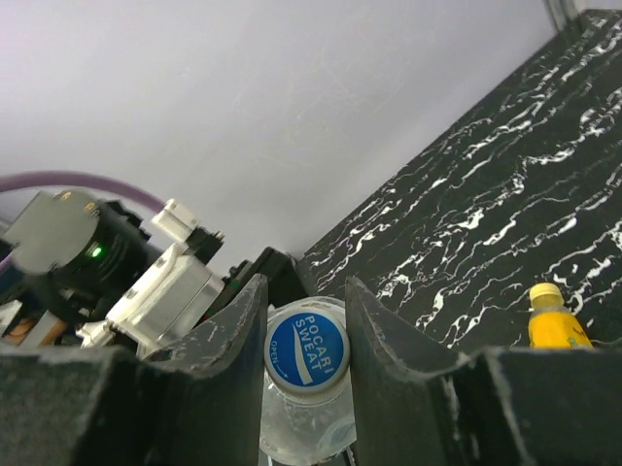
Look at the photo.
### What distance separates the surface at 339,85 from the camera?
711 mm.

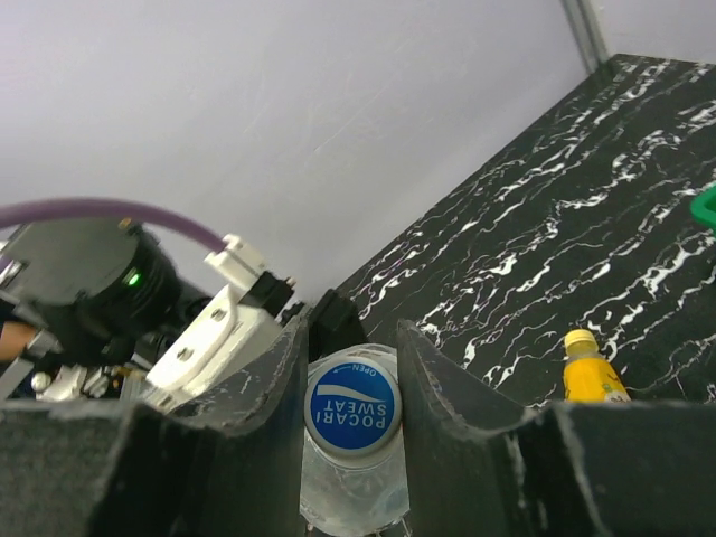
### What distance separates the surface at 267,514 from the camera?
74 mm.

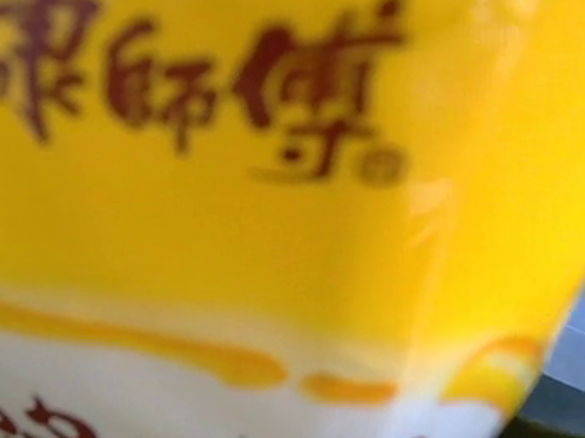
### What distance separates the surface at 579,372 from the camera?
608 mm.

